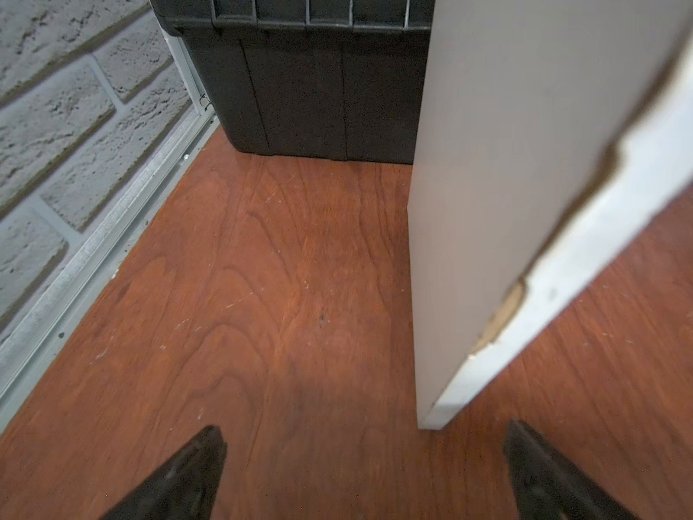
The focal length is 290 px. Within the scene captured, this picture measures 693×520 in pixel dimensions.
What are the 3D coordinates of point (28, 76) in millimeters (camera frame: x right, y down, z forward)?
(-236, -129, 240)

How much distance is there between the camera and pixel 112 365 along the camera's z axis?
0.174m

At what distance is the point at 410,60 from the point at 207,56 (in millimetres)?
138

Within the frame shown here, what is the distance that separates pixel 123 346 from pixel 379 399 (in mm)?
153

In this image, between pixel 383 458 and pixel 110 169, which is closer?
pixel 383 458

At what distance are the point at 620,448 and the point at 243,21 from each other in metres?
0.294

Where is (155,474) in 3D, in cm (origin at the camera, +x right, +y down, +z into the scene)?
(-4.4, 4.6, 7.0)

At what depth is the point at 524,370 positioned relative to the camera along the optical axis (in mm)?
149

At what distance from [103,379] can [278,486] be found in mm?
116

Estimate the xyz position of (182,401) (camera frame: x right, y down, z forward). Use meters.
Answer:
(-0.085, 0.069, 0.158)

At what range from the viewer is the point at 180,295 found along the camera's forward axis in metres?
0.199

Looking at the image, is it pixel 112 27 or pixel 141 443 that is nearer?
pixel 141 443

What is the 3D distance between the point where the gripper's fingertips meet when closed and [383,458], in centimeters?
5.2

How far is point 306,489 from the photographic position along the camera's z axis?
12.8cm

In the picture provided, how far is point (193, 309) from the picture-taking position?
192 mm

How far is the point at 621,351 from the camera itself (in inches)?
6.00

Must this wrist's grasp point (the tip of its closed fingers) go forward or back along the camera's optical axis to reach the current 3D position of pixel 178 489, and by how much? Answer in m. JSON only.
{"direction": "back", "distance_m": 0.026}

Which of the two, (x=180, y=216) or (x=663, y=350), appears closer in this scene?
(x=663, y=350)

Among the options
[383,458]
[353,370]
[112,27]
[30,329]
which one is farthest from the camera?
[112,27]

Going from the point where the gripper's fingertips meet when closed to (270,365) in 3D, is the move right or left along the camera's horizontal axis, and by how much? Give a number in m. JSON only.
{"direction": "left", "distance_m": 0.049}

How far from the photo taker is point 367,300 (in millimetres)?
184

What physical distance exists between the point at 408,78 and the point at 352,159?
8.2 centimetres

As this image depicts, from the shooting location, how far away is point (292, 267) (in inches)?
8.07

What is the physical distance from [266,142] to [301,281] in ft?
0.436

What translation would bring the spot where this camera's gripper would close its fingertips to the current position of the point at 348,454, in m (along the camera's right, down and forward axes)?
(-0.006, 0.032, 0.040)

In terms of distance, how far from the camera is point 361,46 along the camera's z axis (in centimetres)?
18.4

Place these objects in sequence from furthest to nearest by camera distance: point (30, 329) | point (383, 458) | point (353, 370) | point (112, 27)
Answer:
point (112, 27), point (30, 329), point (353, 370), point (383, 458)
